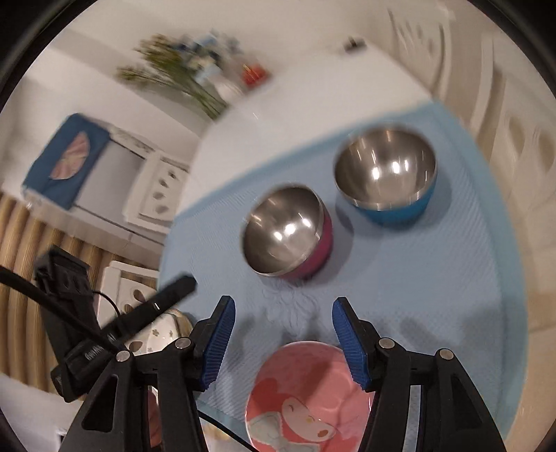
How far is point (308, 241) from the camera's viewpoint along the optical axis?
284 millimetres

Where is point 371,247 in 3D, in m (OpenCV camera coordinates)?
(0.108, 0.001, 0.237)

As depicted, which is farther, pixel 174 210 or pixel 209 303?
pixel 174 210

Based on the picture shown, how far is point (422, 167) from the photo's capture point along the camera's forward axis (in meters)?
0.183

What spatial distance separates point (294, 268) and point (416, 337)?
0.151m

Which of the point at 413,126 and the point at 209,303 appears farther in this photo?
the point at 209,303

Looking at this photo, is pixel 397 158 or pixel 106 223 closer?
pixel 397 158

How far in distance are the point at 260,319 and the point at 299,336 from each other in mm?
70

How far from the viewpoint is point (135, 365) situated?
0.061 meters

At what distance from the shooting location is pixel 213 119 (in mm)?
771

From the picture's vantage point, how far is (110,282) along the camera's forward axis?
516mm

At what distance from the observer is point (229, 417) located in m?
0.264

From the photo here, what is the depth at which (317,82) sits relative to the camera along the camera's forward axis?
1.452 feet

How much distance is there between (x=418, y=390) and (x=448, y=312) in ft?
0.284

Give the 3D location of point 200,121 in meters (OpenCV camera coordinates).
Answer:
(-0.346, -0.544, 0.778)

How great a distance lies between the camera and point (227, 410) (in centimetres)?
27.2

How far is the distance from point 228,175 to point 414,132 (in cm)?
42.8

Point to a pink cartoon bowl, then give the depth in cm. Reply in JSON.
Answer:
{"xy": [305, 399], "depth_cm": 20.6}
